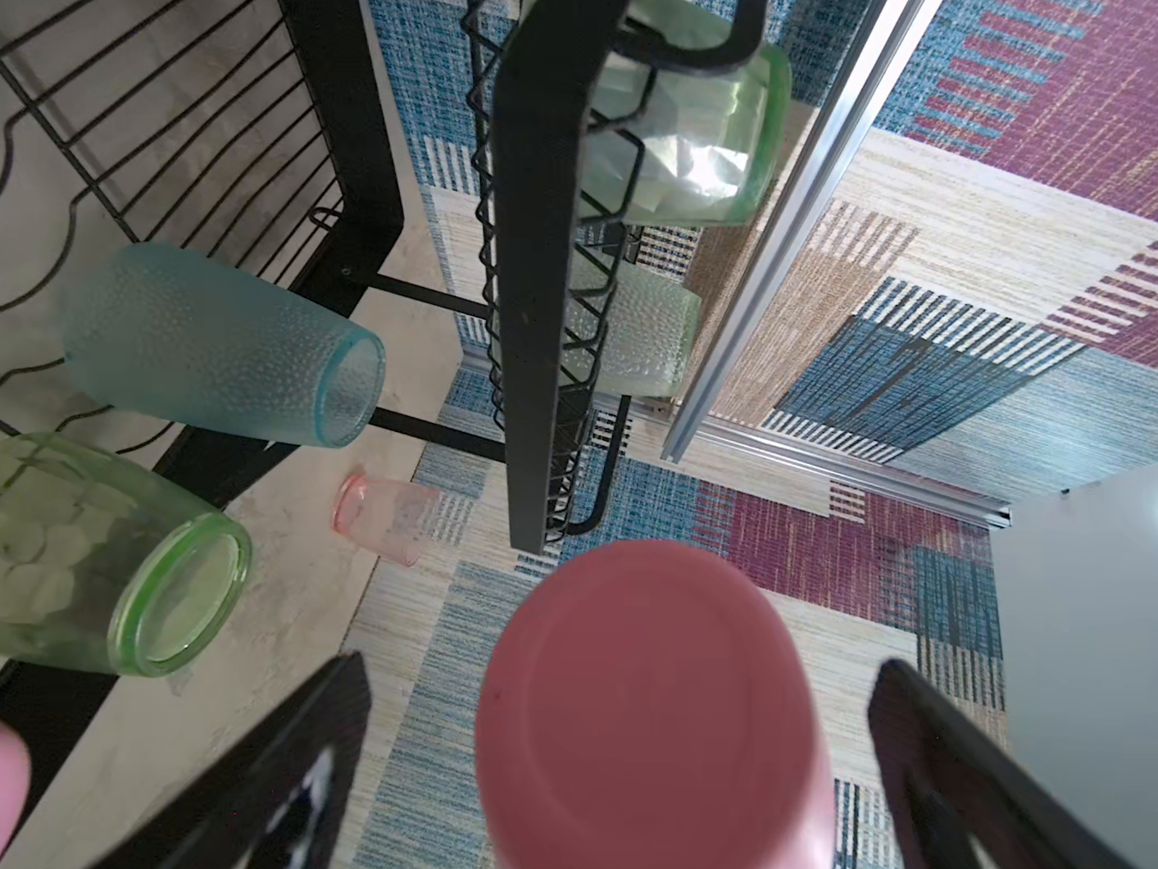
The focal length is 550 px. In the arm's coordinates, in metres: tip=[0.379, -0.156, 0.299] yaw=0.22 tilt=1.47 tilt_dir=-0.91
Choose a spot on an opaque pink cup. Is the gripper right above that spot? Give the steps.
Opaque pink cup: pixel (652, 756)
Where the gripper would land: (614, 691)
Gap right in the image ≈ -0.008 m, ignoring height (the point only appears right of the landing spot because of the viewpoint)
Gap up in the image ≈ 0.003 m
Image right, in the arm's axes = (cos(yaw), sin(yaw)) = (cos(0.22), sin(0.22)) = (0.976, 0.218)
Image up, in the arm's axes = (-sin(yaw), cos(yaw)) = (-0.218, 0.976)
Move = gap right · image right + gap up · image up = -0.008 · (0.976, 0.218) + 0.003 · (-0.218, 0.976) = (-0.008, 0.001) m
Goal = tip + move = (0.379, -0.156) + (-0.008, 0.001) = (0.371, -0.155) m
Length of the move = √((-0.008)² + 0.001²) = 0.008 m
Lined up (within 0.02 m)? 0.008 < 0.02, so yes
